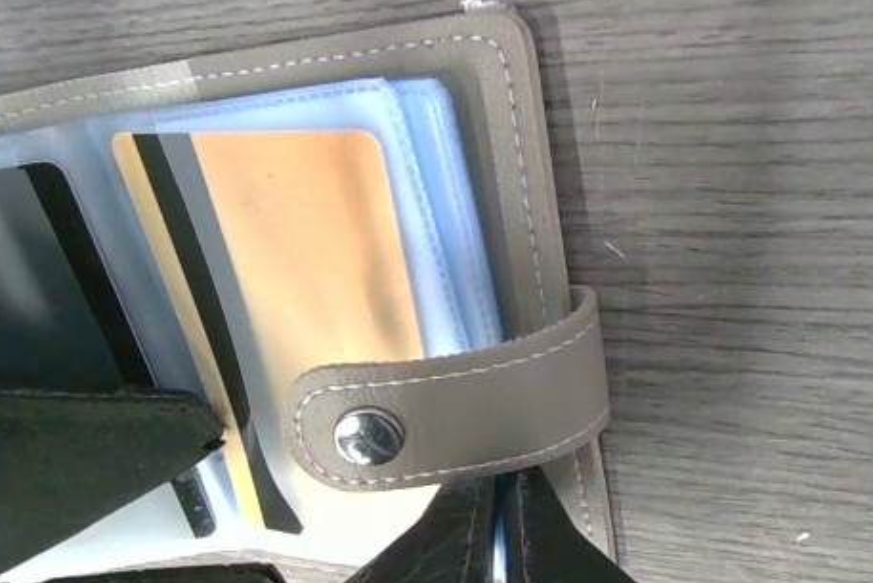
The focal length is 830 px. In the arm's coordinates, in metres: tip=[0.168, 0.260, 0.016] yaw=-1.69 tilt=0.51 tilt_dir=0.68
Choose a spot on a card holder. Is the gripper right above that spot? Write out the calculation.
Card holder: pixel (491, 404)
Where the gripper would land: (513, 462)
Error right in the image: about 0.007 m (as if seen from straight overhead; perspective puts the point's pixel left of the landing spot)
Error up in the image: about 0.030 m
Image right, in the arm's axes = (cos(yaw), sin(yaw)) = (cos(-1.69), sin(-1.69)) = (-0.119, -0.993)
Image up, in the arm's axes = (-sin(yaw), cos(yaw)) = (0.993, -0.119)
Move = error right * image right + error up * image up = 0.007 * (-0.119, -0.993) + 0.030 * (0.993, -0.119) = (0.029, -0.011) m
New position = tip + move = (0.168, 0.260) + (0.029, -0.011) = (0.197, 0.249) m
Length of the move = sqrt(0.029^2 + (-0.011)^2) = 0.031 m
Lined up (within 0.02 m)? 0.031 >= 0.02, so no
